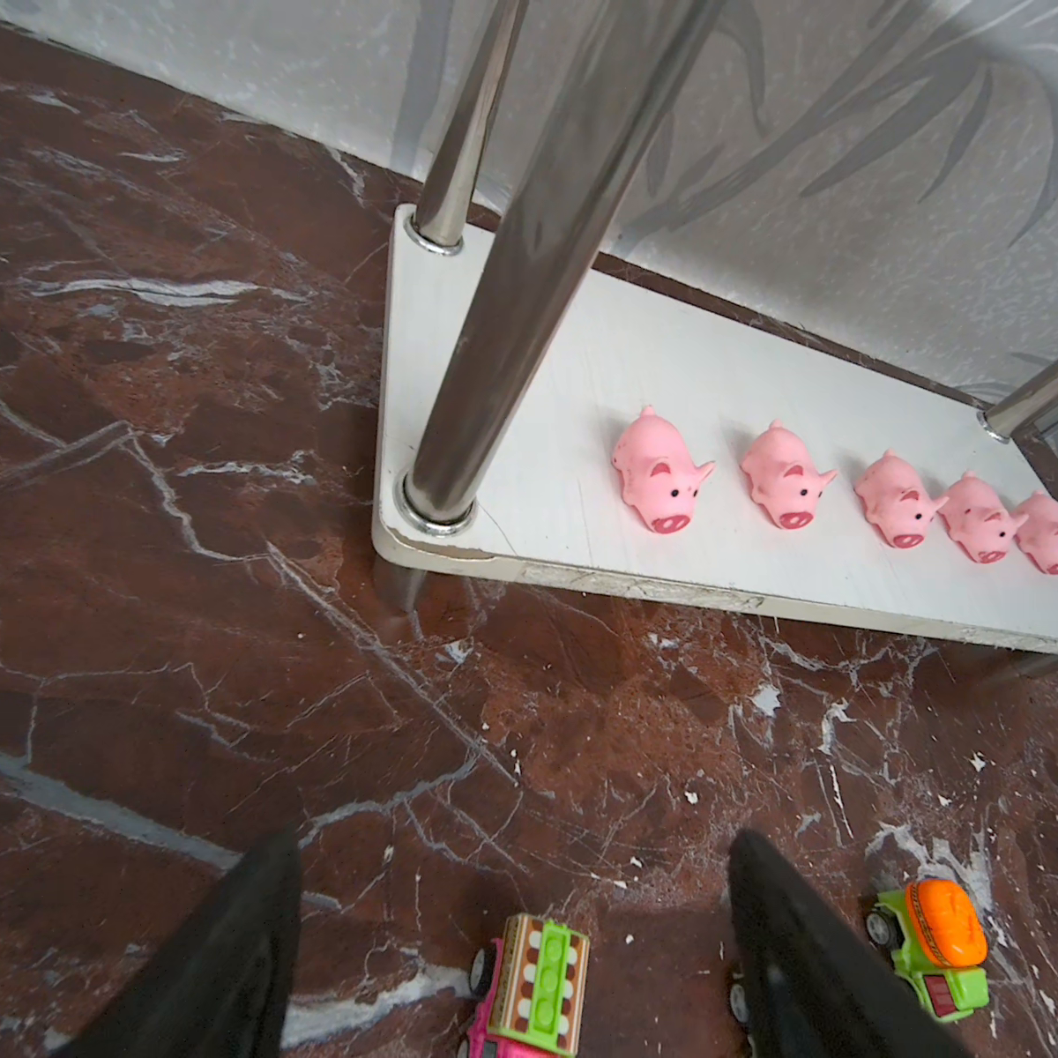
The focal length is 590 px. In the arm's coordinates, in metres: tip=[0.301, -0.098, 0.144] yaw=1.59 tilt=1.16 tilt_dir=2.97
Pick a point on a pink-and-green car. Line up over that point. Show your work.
Pink-and-green car: pixel (536, 984)
Spot straight below the gripper: (352, 950)
Gap right in the picture ≈ 0.050 m
Gap up in the picture ≈ -0.010 m
Picture right, in the arm's axes = (cos(yaw), sin(yaw)) = (cos(1.59), sin(1.59)) = (-0.019, 1.000)
Picture up, in the arm's axes = (-sin(yaw), cos(yaw)) = (-1.000, -0.019)
Move = gap right · picture right + gap up · picture up = 0.050 · (-0.019, 1.000) + (-0.010) · (-1.000, -0.019) = (0.009, 0.050) m
New position = tip + move = (0.301, -0.098) + (0.009, 0.050) = (0.310, -0.048) m
Length of the move = √(0.009² + 0.050²) = 0.051 m
Lined up already (within 0.02 m)? 0.051 ≥ 0.02, so no
